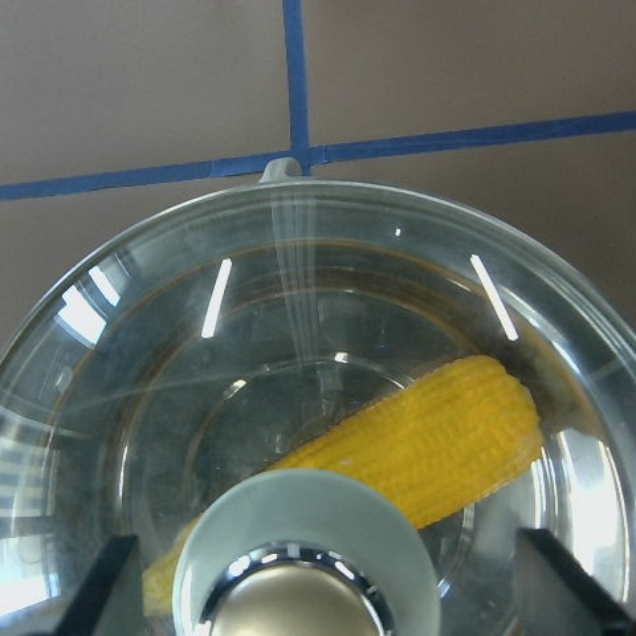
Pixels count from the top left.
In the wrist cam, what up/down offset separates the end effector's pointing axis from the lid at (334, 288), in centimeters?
Up 6 cm

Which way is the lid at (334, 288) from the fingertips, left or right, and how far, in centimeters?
Right 1 cm

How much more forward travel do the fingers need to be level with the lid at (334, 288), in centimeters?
10 cm

